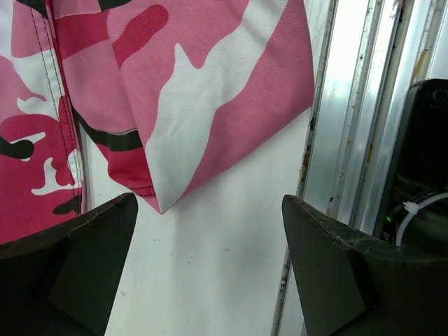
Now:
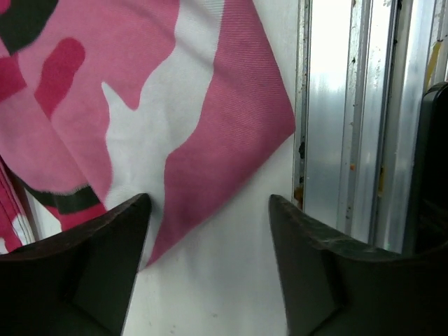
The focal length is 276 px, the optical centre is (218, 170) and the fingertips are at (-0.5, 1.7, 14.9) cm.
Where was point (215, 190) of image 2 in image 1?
[247, 142]
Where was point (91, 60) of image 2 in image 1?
[171, 25]
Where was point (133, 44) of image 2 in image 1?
[208, 18]
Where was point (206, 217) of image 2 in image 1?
[233, 165]
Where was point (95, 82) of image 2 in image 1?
[170, 42]
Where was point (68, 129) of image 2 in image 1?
[133, 77]
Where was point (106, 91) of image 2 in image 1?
[177, 51]
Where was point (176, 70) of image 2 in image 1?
[236, 43]
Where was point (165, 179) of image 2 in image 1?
[211, 128]
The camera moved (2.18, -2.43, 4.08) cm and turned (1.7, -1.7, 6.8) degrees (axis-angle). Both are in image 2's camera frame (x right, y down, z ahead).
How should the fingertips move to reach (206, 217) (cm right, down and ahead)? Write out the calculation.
Match in image 1: (233, 165)
Lens distortion: small
Corrected for the turn = (233, 165) rotated by (-1.7, 1.7, -6.8) degrees = (241, 171)
Disparity in y = 171 - 217 = -46 px
Pixels from centre = 171 - 170 = 1 px
Depth = (focal length * move down - pixels from centre * move ahead) / disparity = (276 * (-2.43) - 1 * 4.08) / (-46) = (-670.68 - 4.08) / (-46) = -674.76 / (-46) = 14.7 cm
Right of the camera = (x - centre x) * depth / focal length = (206 - 218) * 14.7 / 276 = -0.6 cm
Down from the camera = (y - centre y) * depth / focal length = (217 - 170) * 14.7 / 276 = 2.5 cm
From the fingertips = (right, down, depth) - fingertips = (-0.6, 2.5, 14.7) - (-0.5, 1.7, 14.9) = (-0.1, 0.8, -0.2) cm
Between the fingers? yes
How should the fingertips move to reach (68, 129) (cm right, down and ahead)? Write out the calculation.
Match in image 1: (133, 77)
Lens distortion: small
Corrected for the turn = (133, 77) rotated by (-1.7, 1.7, -6.8) degrees = (133, 97)
Disparity in x = 133 - 68 = 65 px
Pixels from centre = 133 - 218 = -85 px
Depth = (focal length * move right - pixels from centre * move ahead) / disparity = (276 * 2.18 - (-85) * 4.08) / 65 = (601.68 - (-346.8)) / 65 = 948.48 / 65 = 14.6 cm
Right of the camera ≈ -8.1 cm
Down from the camera ≈ -2.2 cm
From the fingertips = (right, down, depth) - fingertips = (-8.1, -2.2, 14.6) - (-0.5, 1.7, 14.9) = (-7.6, -3.9, -0.3) cm
Between the fingers? no
